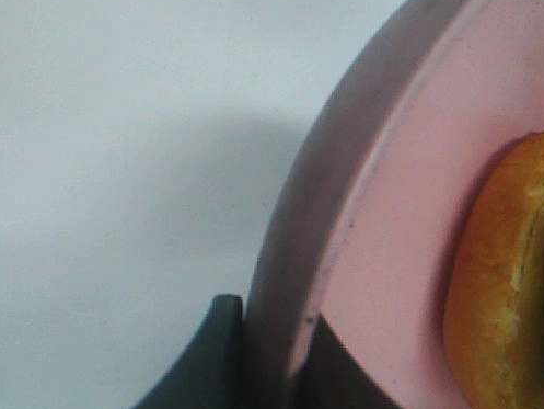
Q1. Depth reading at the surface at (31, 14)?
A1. Around 0.231 metres.

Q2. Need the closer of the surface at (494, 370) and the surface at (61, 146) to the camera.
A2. The surface at (494, 370), by the look of it.

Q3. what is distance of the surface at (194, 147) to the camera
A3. 0.287 metres or so.

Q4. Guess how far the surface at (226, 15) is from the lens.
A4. Close to 0.284 metres.

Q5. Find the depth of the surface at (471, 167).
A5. Somewhere near 0.157 metres.

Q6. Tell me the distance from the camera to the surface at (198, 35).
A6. Depth: 0.277 metres.

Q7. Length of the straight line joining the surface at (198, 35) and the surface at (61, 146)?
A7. Just about 0.088 metres.

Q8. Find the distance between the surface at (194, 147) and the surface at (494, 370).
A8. roughly 0.184 metres

